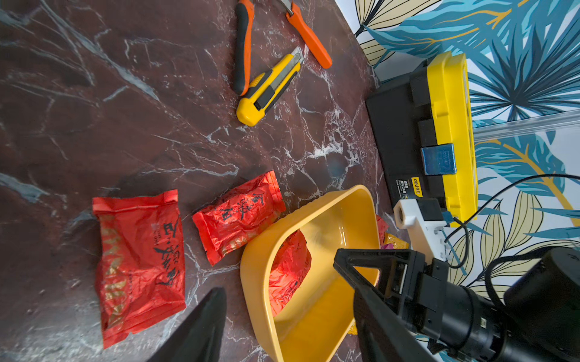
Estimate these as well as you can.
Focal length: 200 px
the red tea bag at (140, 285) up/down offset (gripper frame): 1.6 in down
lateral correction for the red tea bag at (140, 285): Left
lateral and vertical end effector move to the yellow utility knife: 1.0 in to the left and 2.8 in up
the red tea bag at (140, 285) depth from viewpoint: 5.7 in
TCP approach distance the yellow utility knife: 8.4 in
